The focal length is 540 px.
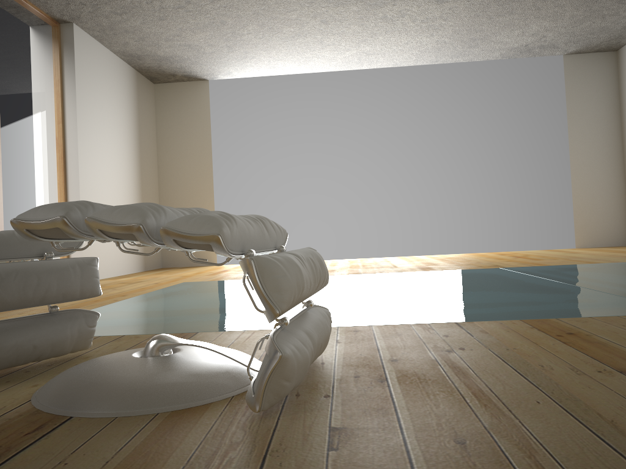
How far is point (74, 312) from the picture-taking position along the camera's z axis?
64.6 inches

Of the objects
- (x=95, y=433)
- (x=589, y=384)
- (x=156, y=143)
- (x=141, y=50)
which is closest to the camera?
(x=95, y=433)

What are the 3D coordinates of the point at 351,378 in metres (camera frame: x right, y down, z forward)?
(0.09, 0.37, 1.24)

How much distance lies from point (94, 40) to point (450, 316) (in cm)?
494

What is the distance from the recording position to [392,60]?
22.1ft

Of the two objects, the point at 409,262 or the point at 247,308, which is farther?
the point at 409,262

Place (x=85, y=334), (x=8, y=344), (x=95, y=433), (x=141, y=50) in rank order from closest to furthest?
(x=95, y=433), (x=8, y=344), (x=85, y=334), (x=141, y=50)

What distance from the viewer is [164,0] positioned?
4.75 metres

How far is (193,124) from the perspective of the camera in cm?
716

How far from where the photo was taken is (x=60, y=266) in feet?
5.08

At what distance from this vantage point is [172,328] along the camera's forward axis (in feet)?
6.90

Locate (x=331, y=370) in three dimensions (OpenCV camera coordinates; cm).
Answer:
(5, 37, 133)

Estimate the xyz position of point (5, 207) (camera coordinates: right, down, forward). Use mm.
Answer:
(-2378, -80, 4187)

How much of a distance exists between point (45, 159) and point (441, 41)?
14.1 ft

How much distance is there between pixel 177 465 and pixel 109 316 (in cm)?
191

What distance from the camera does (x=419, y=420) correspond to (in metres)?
0.95

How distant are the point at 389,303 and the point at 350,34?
402 centimetres

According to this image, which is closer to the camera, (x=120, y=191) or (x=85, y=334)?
(x=85, y=334)

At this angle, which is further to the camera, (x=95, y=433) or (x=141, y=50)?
(x=141, y=50)

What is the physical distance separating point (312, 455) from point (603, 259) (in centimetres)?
450

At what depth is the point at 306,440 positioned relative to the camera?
0.88 metres

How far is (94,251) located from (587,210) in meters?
5.78

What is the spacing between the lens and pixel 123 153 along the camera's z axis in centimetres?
611
